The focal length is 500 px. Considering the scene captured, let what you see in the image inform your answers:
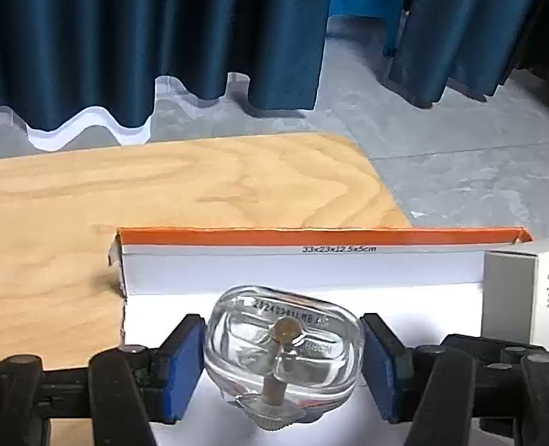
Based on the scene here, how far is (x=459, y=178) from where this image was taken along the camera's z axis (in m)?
1.055

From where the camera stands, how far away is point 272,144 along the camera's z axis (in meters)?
0.378

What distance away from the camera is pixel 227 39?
0.971 m

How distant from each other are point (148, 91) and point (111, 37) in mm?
135

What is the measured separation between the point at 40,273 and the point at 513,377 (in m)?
0.249

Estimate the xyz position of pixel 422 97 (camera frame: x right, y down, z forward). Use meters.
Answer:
(0.380, -0.323, 1.219)

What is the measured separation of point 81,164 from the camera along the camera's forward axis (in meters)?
0.328

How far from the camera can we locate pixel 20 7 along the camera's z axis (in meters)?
0.739

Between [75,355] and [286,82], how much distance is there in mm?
878

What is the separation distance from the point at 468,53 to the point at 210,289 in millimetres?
1253

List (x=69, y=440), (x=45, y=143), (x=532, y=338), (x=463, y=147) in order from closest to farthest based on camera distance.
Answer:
(x=532, y=338) → (x=69, y=440) → (x=45, y=143) → (x=463, y=147)

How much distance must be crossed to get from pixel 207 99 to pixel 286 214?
0.802 m

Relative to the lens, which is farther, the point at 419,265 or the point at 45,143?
the point at 45,143

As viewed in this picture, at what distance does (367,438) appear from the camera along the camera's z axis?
0.730ft

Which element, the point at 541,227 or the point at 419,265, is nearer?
the point at 419,265

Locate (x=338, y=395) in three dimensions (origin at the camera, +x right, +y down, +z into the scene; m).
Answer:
(0.017, 0.046, 0.127)

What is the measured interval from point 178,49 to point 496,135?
0.839 metres

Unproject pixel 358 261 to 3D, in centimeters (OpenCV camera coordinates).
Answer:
(4.5, 2.1, 26.5)

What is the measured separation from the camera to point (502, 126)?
1.272m

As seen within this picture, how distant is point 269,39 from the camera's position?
0.949 m

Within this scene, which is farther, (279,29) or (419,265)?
(279,29)

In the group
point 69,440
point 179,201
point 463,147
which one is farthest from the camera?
point 463,147

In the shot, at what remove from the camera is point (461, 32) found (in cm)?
109.5
